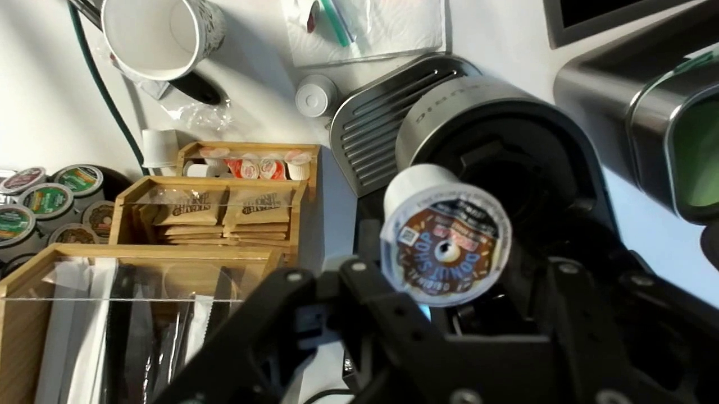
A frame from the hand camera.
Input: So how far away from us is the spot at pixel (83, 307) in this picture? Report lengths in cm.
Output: About 28.5 cm from the camera.
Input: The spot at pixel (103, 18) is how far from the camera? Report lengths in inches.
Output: Looks like 14.4 in.
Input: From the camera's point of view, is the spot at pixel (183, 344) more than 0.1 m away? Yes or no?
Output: Yes
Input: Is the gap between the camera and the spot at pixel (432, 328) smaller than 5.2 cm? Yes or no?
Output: No
